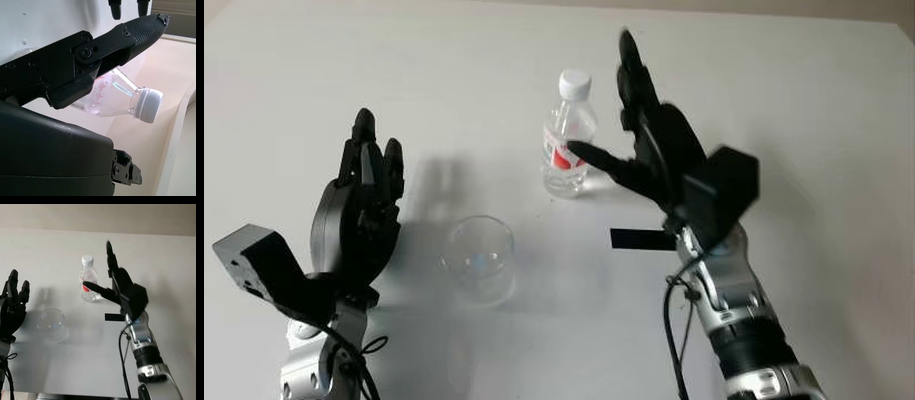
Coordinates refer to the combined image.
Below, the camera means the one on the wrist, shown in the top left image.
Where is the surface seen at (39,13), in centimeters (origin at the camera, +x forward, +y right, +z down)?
(20.3, -7.4, -10.6)

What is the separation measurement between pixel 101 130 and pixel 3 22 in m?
0.468

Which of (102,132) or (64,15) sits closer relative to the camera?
(64,15)

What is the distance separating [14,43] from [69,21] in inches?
4.15

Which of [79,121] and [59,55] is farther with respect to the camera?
[79,121]

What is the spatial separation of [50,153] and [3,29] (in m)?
0.166

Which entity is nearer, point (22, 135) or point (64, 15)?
point (22, 135)

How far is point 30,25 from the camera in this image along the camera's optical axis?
0.198 meters

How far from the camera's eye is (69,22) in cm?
26.1

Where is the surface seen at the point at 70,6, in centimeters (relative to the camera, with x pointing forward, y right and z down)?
(24.8, -4.3, -14.1)

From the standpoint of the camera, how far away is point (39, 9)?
201 millimetres

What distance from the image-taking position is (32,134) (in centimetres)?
5.7

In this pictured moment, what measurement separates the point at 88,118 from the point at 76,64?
367 mm

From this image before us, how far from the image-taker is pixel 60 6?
23.2 centimetres

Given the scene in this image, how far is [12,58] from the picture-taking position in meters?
0.191

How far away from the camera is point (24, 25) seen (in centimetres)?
19.1

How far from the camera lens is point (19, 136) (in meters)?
0.055
